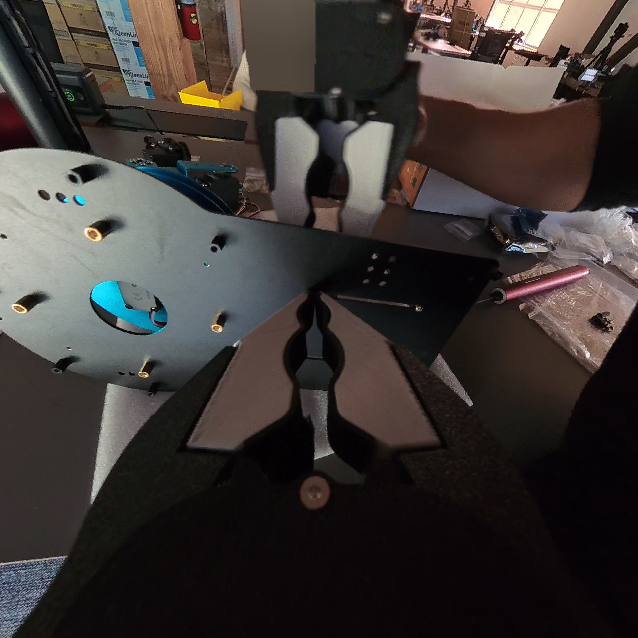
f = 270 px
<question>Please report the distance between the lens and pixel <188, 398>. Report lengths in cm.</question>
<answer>7.5 cm</answer>
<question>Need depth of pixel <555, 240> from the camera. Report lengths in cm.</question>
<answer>41.2 cm</answer>
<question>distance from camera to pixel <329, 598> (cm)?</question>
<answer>4.0 cm</answer>
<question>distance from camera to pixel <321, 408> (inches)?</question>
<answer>8.4 in</answer>
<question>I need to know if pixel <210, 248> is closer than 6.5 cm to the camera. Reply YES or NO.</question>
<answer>NO</answer>
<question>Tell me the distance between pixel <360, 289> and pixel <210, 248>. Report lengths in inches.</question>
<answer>3.2 in</answer>
